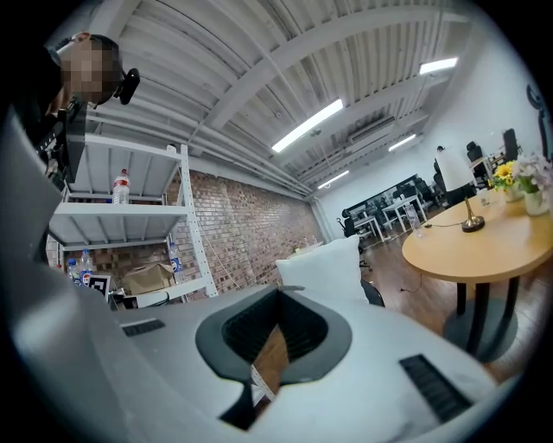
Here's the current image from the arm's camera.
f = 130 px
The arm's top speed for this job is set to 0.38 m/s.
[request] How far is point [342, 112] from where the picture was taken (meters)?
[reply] 2.0 m.
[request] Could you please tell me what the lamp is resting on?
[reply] The lamp is on the round wooden table.
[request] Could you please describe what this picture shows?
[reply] It is a fisheye view of a large room with a metal shelving unit, a round wooden table, a white cushion-like object and part of a gripper in the foreground.
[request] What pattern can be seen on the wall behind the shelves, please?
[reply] A brick pattern
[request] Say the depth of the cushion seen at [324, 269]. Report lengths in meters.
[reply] 0.5 m.
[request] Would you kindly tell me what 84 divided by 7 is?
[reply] 84 divided by 7 is 12.
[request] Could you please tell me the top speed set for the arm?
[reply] 0.38 m/s
